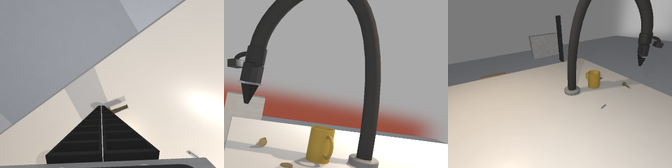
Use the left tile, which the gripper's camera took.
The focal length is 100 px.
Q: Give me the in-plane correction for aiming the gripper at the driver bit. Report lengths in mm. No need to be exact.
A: right: 228, down: 188
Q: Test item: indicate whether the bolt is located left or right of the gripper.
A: right
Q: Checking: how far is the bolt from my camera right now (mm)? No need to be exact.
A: 216
